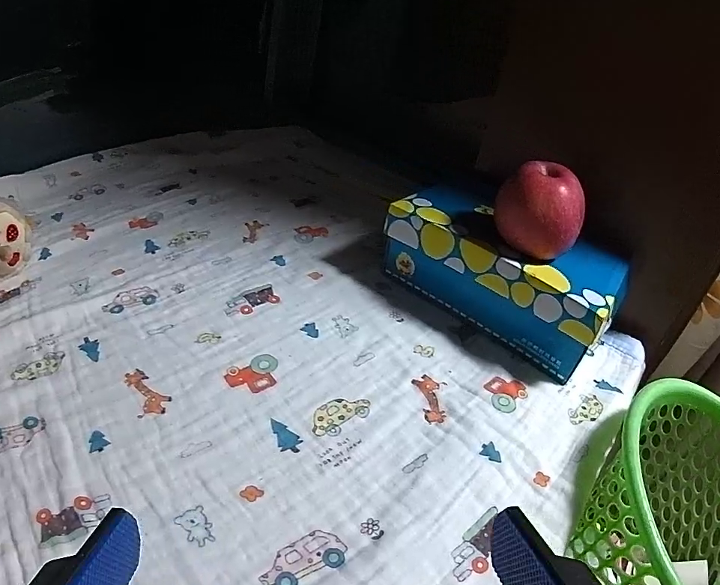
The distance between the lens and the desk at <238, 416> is 312 mm.
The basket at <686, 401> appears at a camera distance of 355 mm.
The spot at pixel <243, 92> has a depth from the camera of 794 mm.
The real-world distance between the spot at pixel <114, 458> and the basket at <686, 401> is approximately 492 mm.
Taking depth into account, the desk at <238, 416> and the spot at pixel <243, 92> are 685 mm apart.
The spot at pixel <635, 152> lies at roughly 413 mm from the camera.
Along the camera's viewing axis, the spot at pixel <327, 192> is 645 mm out.
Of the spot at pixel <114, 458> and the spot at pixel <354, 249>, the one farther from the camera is the spot at pixel <354, 249>.
